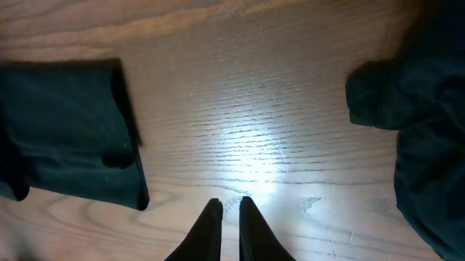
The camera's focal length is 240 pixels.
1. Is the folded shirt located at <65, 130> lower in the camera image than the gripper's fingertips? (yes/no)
No.
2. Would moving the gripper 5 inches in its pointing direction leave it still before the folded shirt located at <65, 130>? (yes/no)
Yes
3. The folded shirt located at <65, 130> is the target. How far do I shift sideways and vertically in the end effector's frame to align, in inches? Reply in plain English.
The in-plane displacement from the gripper axis to the folded shirt located at <65, 130> amounts to 8.1 inches to the left and 2.0 inches down.
